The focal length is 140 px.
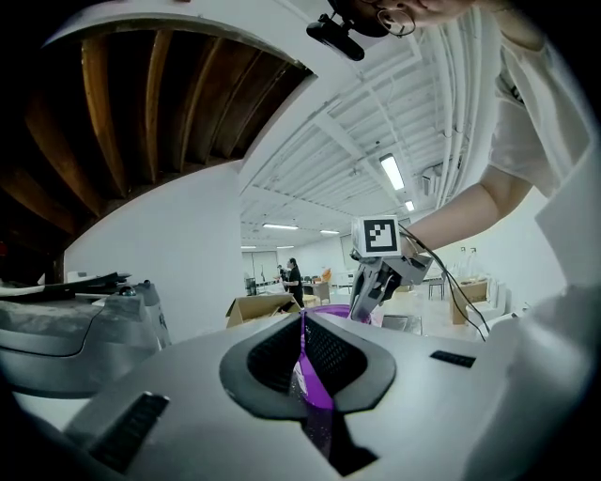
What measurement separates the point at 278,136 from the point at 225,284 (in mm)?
1611

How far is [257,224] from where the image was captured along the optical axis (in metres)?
3.933

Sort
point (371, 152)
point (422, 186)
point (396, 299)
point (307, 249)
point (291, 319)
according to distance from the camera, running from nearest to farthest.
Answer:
point (291, 319), point (371, 152), point (422, 186), point (396, 299), point (307, 249)

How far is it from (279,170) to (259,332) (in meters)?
2.390

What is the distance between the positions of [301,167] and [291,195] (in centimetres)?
85.5

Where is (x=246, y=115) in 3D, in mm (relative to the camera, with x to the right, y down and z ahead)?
(-458, -1086, 918)

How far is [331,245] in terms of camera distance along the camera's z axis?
18.245ft

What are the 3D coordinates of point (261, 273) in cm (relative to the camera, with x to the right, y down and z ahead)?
(-137.8, 112.4, 485.2)

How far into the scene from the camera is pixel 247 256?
4.543 metres

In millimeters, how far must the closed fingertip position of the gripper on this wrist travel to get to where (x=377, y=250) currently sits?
148

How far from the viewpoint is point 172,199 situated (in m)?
1.008

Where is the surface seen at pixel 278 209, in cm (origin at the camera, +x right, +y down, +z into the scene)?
(-53.7, -79.4, 338.9)

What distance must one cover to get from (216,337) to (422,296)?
486.6 cm

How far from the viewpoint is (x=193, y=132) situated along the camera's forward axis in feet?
2.667

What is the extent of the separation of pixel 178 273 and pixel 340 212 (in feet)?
13.113

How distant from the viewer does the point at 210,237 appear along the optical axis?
1298 mm

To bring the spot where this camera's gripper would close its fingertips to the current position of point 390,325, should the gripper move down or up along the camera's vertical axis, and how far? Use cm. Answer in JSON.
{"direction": "down", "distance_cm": 24.4}

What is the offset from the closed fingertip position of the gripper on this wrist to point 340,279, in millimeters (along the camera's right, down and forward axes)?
(1646, 1488, 5499)

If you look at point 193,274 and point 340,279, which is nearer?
point 193,274

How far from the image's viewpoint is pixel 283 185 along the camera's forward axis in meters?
2.547

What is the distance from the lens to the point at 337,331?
74 millimetres

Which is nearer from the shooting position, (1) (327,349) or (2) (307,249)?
(1) (327,349)

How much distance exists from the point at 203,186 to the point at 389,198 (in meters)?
4.099

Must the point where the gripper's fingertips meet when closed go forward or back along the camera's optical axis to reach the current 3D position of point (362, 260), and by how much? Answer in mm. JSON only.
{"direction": "forward", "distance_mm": 134}

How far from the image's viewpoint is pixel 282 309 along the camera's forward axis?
1.133 meters

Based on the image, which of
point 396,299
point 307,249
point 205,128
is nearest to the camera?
point 205,128

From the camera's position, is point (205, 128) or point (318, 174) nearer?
point (205, 128)
